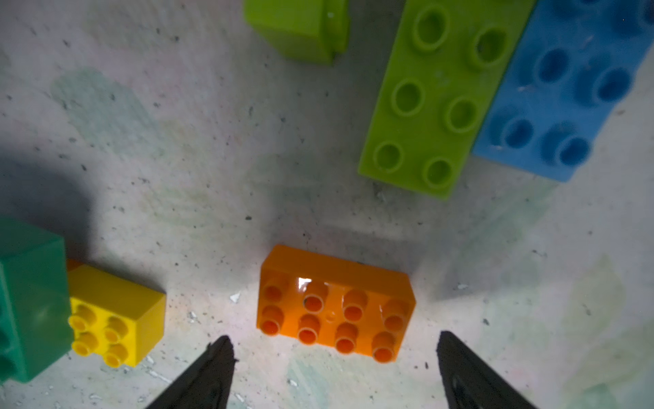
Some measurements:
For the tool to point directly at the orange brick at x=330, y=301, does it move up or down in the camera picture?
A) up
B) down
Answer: A)
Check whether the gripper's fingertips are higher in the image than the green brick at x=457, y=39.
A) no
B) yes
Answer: A)
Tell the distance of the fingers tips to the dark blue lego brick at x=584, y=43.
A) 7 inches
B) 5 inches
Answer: B)
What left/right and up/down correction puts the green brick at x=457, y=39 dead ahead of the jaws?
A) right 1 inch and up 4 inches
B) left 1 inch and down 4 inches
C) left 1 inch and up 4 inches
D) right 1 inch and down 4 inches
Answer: A)
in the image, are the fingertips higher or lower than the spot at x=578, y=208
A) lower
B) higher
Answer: A)
